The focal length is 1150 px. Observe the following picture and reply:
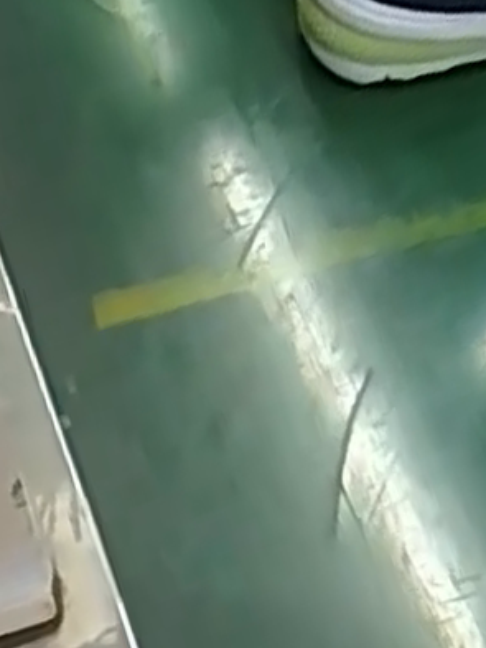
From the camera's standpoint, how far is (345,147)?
67.8 cm

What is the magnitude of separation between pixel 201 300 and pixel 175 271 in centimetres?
2.5

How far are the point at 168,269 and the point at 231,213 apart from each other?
0.147ft

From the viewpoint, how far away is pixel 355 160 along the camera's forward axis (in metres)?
0.682

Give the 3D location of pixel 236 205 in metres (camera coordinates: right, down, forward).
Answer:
(-0.003, -0.060, 0.610)

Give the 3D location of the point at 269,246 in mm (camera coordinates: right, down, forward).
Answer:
(14, -38, 601)

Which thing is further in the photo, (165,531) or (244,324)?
(244,324)

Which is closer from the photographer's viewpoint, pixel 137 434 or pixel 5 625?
pixel 5 625

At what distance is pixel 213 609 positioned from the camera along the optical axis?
0.484 meters

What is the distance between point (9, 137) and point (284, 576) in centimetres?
30.5

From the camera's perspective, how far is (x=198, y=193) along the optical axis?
2.049 ft

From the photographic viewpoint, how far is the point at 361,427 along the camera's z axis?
537mm

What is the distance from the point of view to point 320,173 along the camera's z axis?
67.5cm

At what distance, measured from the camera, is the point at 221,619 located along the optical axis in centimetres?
48.1

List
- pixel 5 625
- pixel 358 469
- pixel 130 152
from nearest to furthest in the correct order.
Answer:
pixel 5 625
pixel 358 469
pixel 130 152

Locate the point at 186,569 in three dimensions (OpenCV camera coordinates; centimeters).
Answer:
(-2.5, 10.7, 49.2)

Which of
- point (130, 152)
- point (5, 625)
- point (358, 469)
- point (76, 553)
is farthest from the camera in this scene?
point (130, 152)

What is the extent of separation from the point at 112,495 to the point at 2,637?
3.83 inches

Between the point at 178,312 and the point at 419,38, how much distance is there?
8.15 inches

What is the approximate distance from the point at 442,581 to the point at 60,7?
40.1 centimetres

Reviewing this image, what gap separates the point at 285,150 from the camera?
66.5 centimetres

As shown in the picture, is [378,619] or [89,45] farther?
[89,45]

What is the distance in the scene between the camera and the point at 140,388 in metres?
0.553
